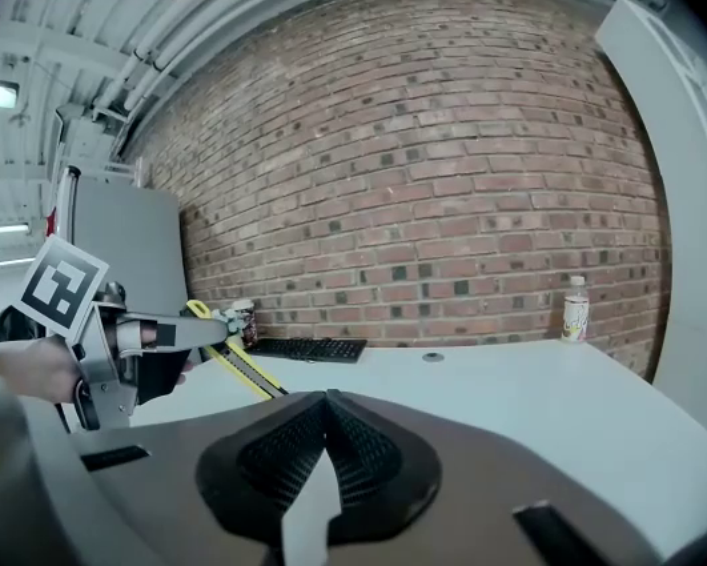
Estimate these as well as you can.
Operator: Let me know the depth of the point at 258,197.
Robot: 68.1 cm.
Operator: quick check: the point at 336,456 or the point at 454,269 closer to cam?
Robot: The point at 336,456.
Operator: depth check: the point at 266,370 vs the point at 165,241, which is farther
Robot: The point at 165,241.
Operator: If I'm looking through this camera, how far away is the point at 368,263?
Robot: 61.0 cm.
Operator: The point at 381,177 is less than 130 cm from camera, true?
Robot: Yep.
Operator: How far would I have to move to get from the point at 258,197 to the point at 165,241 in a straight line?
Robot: 49.0 cm.
